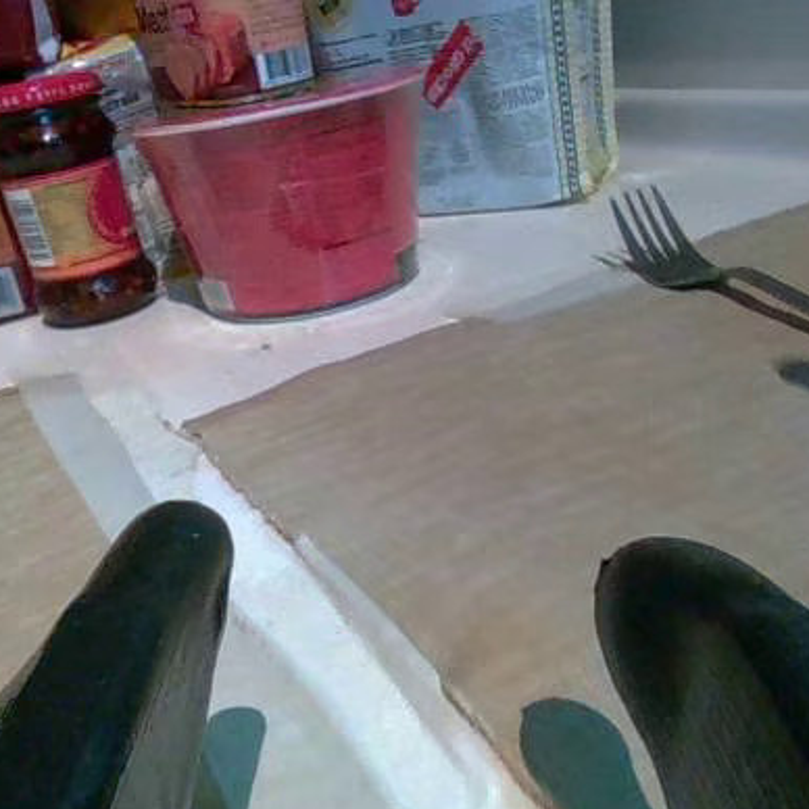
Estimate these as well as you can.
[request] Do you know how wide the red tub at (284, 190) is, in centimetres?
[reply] 10.6cm
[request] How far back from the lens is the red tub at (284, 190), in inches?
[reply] 13.1in
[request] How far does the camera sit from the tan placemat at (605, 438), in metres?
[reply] 0.225m
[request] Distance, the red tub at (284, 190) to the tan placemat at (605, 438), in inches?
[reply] 7.1in
